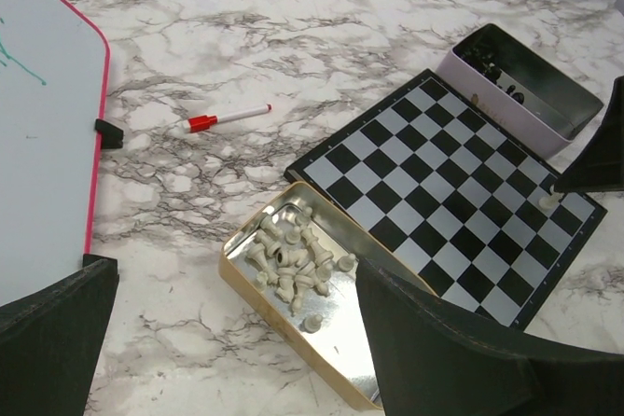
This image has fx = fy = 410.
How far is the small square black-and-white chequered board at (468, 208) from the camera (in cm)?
44.6
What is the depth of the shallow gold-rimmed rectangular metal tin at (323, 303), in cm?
38.9
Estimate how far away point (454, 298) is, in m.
0.399
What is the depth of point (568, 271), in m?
0.453
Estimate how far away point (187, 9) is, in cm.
56.1
